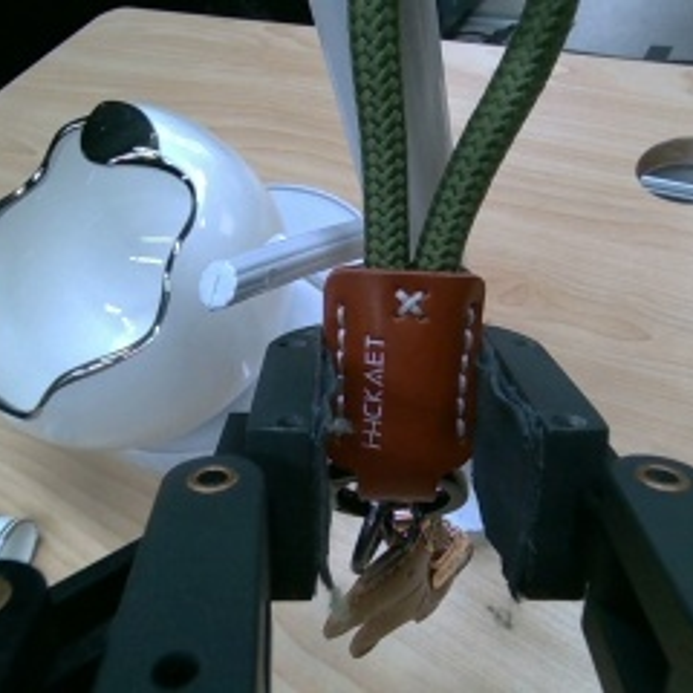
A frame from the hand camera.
The physical length of the brown leather tag comes to roughly 3.3 cm.
